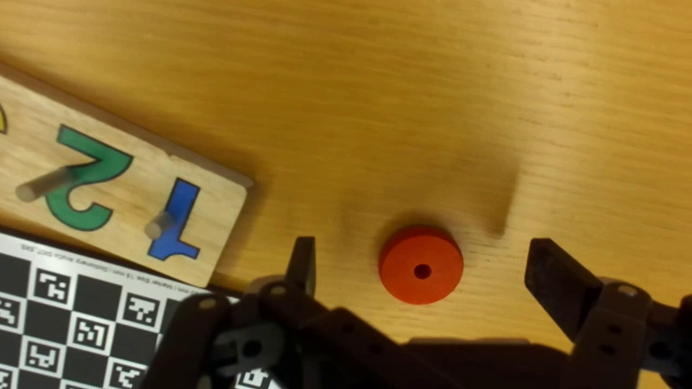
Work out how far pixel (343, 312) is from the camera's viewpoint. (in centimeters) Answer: 9.7
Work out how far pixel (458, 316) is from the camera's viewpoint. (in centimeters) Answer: 19.4
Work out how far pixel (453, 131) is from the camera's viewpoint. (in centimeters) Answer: 16.1
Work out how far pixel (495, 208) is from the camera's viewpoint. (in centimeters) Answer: 17.3
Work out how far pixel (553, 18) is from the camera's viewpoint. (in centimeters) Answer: 14.5
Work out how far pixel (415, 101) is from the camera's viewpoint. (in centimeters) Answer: 15.6
